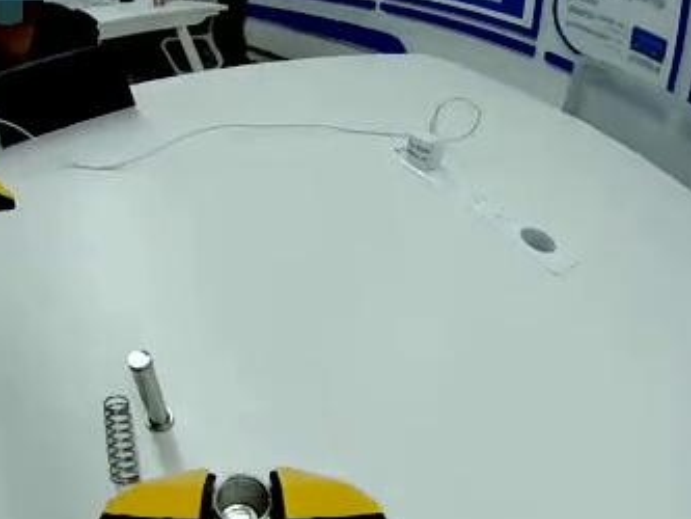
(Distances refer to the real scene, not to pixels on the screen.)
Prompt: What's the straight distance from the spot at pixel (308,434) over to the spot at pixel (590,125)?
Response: About 37.3 in.

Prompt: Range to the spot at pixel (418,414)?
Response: About 9.9 in.

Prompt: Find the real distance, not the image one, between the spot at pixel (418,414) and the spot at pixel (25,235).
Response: About 14.6 in.

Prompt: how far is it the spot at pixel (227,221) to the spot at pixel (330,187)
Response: About 4.7 in.

